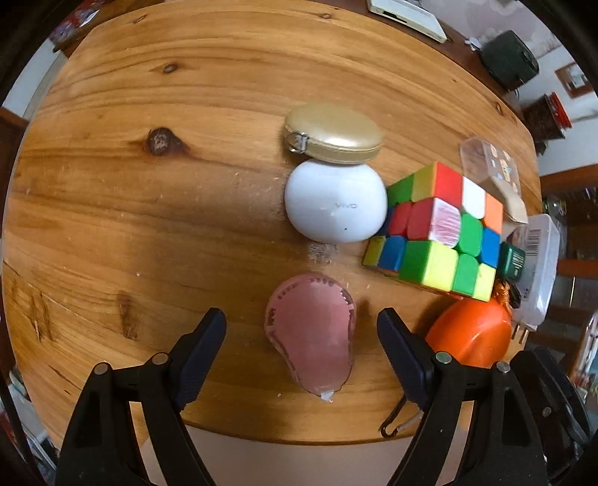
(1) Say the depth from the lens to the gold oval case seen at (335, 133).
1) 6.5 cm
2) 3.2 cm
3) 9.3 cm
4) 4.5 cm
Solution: 3)
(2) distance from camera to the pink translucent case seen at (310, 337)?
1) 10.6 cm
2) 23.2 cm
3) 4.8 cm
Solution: 1)
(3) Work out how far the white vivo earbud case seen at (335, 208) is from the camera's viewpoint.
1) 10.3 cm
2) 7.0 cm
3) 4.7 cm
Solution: 1)
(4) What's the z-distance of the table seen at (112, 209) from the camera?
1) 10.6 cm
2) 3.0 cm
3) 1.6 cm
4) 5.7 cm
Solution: 1)
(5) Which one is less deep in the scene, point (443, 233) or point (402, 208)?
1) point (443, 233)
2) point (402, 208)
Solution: 1)
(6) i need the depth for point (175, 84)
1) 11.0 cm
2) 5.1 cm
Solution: 1)
